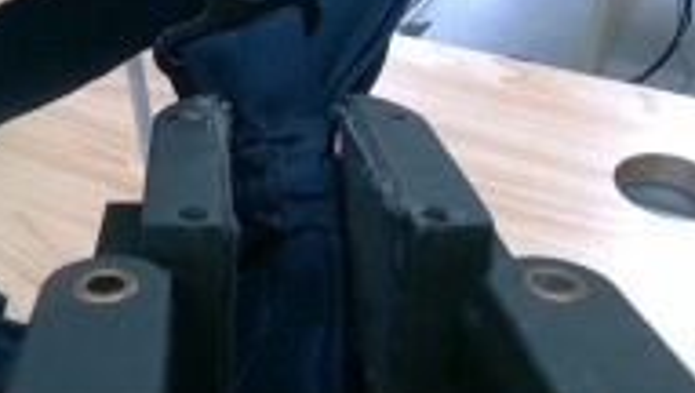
### Which is the more distant of point [332, 362] and point [245, 41]?
point [245, 41]

### Check whether the distance from the camera to point [500, 198] exceeds 20 cm. Answer yes or no.
yes

### Estimate, in the real 3D scene, the distance from point [245, 41] to point [332, 187].
approx. 3.5 cm

